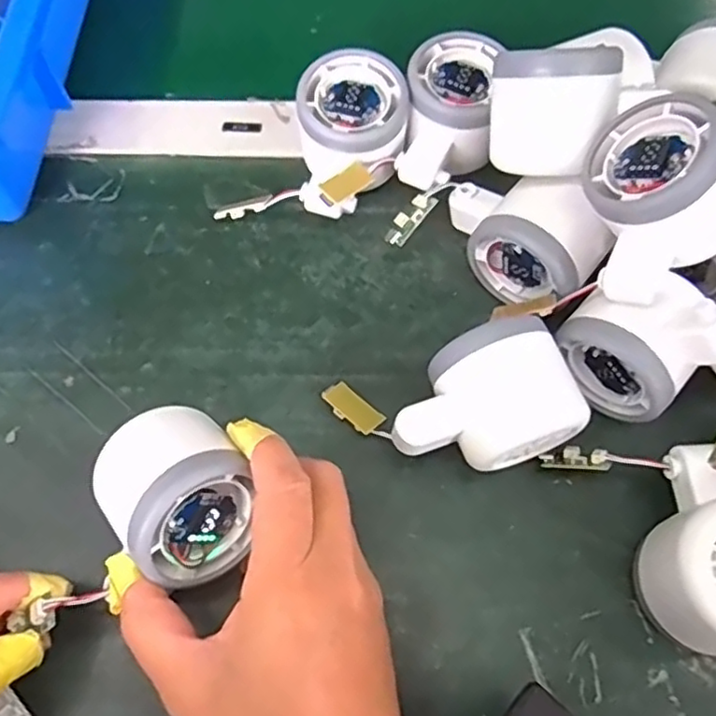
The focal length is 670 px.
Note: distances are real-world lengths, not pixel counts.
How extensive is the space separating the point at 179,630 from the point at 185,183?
25.0cm

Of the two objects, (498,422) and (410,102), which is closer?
(498,422)

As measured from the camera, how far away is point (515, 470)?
0.323m

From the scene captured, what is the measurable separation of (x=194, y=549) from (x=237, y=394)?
3.53 inches

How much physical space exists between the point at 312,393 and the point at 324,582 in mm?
120

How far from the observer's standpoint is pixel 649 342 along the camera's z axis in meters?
0.296

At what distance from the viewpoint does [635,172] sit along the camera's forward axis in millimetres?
284

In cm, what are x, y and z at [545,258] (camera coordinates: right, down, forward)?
(8.9, -4.7, 31.6)

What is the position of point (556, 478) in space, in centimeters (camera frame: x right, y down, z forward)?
(9.6, 5.8, 32.0)

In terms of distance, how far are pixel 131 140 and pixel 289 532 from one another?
0.270 m

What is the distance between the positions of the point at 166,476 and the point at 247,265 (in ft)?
0.500

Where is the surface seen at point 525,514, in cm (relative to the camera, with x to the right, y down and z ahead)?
(7.9, 7.4, 31.5)

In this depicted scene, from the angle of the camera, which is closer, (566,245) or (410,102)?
(566,245)

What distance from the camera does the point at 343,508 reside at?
0.854 feet

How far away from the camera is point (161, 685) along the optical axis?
23.5cm

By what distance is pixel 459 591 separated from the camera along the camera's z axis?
0.986ft

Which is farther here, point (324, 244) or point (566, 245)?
point (324, 244)

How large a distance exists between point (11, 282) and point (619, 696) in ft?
1.176

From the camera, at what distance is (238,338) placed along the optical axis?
1.150 ft

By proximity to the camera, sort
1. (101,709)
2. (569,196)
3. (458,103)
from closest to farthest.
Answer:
(101,709) < (569,196) < (458,103)

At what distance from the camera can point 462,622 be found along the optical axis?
29.5 cm

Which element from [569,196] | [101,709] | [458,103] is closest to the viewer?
[101,709]

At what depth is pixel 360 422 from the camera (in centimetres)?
32.7
